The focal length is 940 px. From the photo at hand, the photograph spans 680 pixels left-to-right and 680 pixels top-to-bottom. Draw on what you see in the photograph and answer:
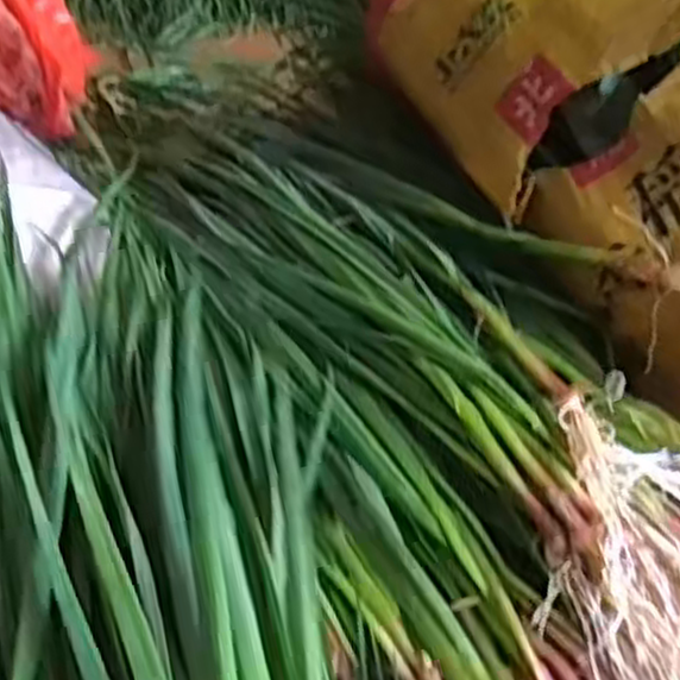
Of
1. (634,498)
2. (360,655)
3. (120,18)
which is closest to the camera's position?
(634,498)

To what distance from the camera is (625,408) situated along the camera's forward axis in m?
0.557

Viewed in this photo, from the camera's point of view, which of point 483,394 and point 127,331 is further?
point 127,331

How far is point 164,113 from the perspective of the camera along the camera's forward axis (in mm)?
1627

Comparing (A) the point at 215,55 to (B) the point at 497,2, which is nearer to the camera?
(B) the point at 497,2

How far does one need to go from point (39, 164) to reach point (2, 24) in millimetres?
925

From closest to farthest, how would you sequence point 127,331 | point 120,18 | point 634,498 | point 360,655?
point 634,498
point 360,655
point 127,331
point 120,18

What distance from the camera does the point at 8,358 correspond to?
22.88 inches

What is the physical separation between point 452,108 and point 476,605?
14.13 inches

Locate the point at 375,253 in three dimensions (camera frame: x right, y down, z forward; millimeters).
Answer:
(24, -59, 644)

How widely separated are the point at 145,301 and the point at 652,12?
394 millimetres

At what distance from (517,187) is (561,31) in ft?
0.362

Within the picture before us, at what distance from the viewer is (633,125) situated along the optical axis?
0.592 meters

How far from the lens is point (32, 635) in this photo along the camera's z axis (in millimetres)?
430

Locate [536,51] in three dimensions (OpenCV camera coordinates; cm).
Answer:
(13.7, -20.1, 64.8)

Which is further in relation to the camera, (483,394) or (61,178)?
(61,178)

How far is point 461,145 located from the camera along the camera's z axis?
0.689 metres

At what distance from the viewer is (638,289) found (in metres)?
0.557

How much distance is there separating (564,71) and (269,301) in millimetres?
254

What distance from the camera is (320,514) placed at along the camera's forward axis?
1.912 ft

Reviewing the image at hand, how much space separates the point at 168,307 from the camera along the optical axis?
0.659m

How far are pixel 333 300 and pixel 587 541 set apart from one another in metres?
0.235

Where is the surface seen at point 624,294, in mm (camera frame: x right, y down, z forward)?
(174, -28, 569)
